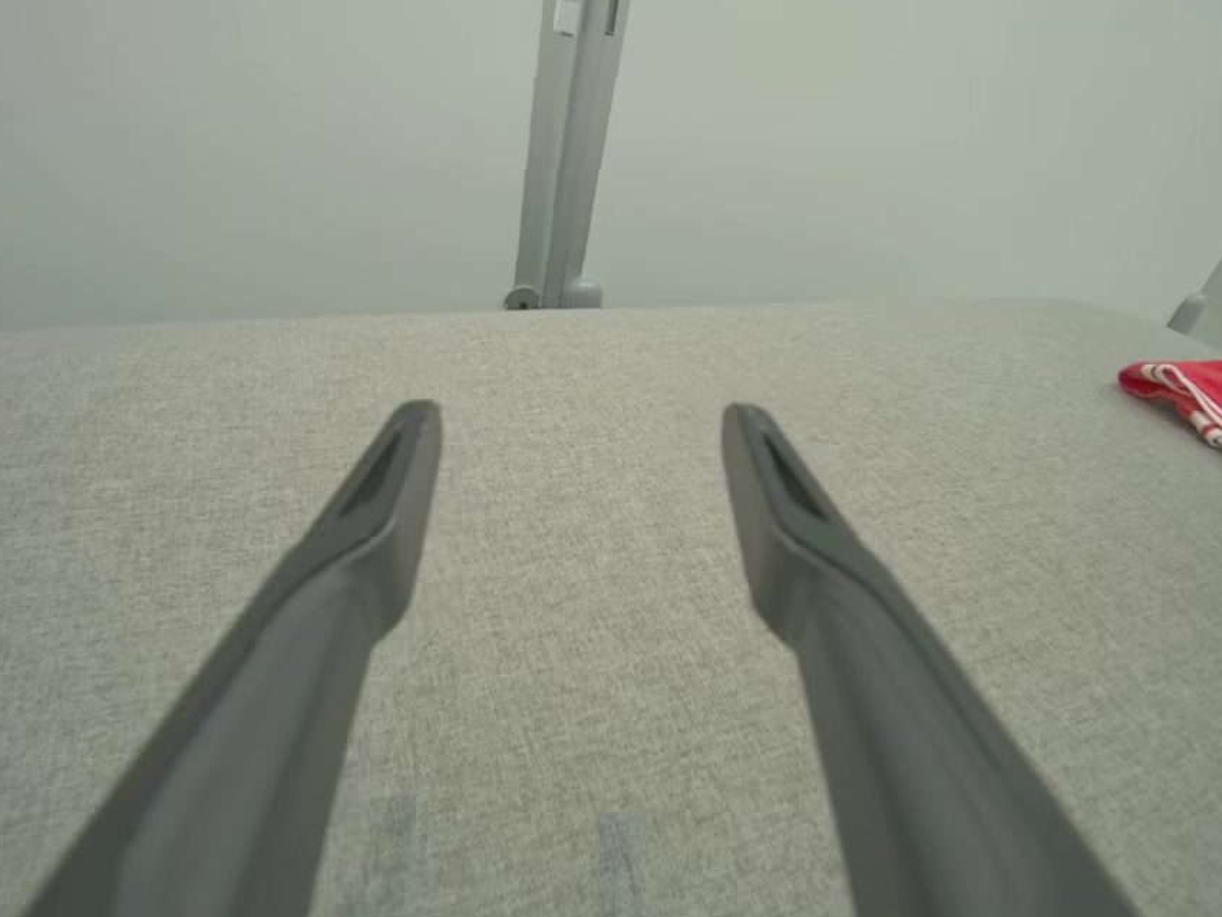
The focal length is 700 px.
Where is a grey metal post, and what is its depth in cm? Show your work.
Location: (575, 96)
Opposite edges: (532, 96), (612, 106)
Size in the image = √((612 − 532)² + (106 − 96)²) = 81 px
True size ≈ 7.3 cm
Distance from the camera = focal length × true size ÷ size in the image = 700 × 7.3 ÷ 81 = 63.1 cm
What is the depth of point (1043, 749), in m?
0.19
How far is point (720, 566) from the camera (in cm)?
22.3
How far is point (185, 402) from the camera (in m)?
0.26
